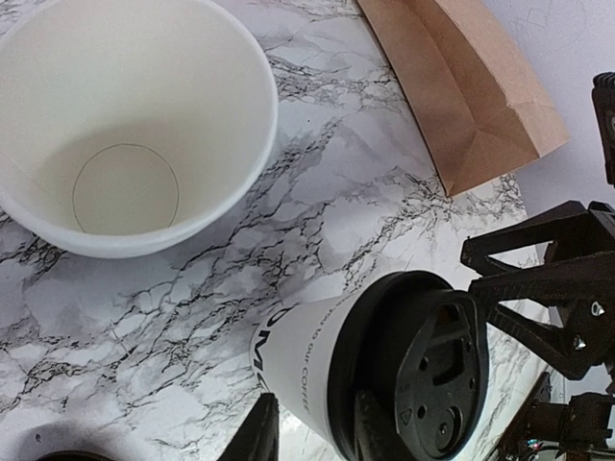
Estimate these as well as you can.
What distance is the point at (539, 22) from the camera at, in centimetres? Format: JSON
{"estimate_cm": 39.6}

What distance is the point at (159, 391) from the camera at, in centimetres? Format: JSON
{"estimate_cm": 16.4}

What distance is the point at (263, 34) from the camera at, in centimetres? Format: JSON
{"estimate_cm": 25.4}

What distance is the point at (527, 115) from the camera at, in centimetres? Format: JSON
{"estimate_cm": 25.3}

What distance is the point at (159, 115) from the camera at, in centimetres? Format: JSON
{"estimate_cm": 13.4}

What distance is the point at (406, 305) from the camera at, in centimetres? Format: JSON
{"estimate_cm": 10.8}

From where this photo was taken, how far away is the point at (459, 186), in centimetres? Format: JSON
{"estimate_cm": 33.1}

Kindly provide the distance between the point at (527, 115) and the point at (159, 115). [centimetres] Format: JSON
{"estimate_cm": 31.0}

